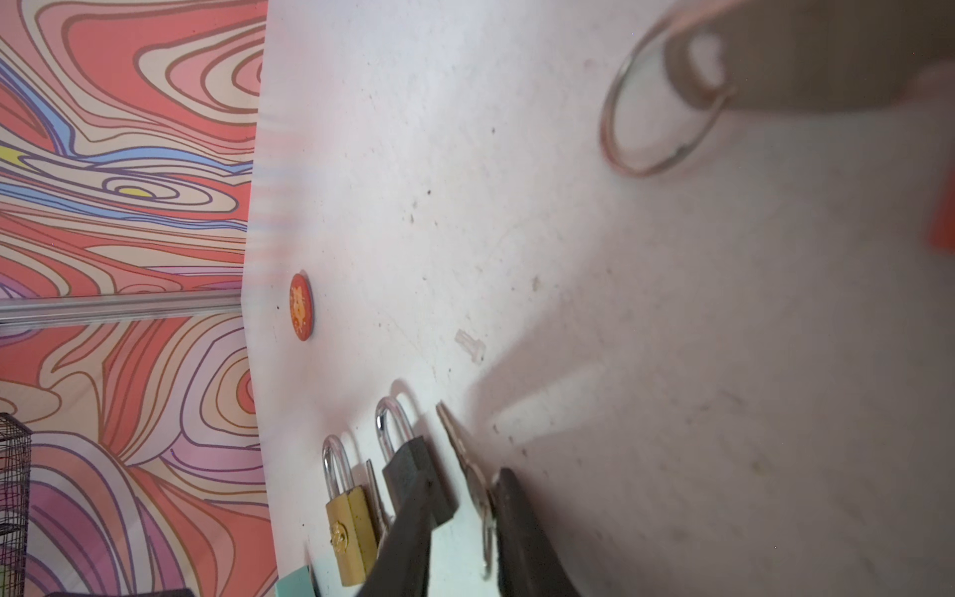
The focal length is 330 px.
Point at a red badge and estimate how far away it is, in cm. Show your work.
Location: (300, 293)
Edge pixels: (298, 274), (304, 339)
Size in the image = √((304 - 298)² + (339 - 274)²) = 65 px
Actual size ≈ 4.8 cm
Depth = focal length · actual size / size in the image = 330 · 4.8 / 65 = 24.4 cm
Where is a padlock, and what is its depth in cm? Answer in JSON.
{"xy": [349, 519], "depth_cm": 17.2}
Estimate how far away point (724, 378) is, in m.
0.055
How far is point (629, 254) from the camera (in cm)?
6.5
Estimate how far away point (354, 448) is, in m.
0.198
